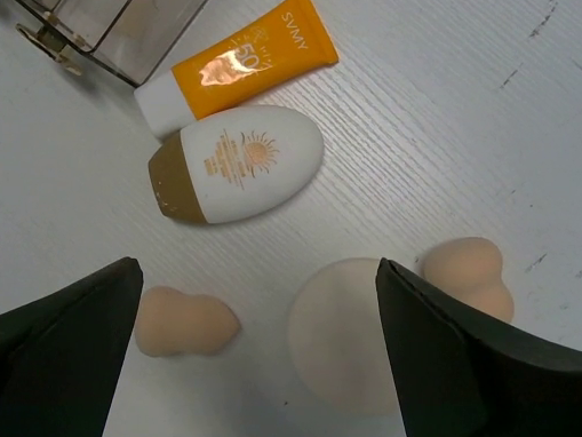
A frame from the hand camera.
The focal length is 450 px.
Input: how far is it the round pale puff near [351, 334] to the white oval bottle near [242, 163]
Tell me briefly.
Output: Close to 117 millimeters.
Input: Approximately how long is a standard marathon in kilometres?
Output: A standard marathon is approximately 42.2 kilometres long.
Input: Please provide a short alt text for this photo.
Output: A gripper is positioned above a pale surface holding an orange tube, a white bottle and several beige items.
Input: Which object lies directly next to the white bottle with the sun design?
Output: The orange tube.
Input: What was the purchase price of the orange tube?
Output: The price of the orange tube cannot be determined from the photo.
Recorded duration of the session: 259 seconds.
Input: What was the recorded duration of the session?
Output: The recorded duration of the session was 259 seconds.
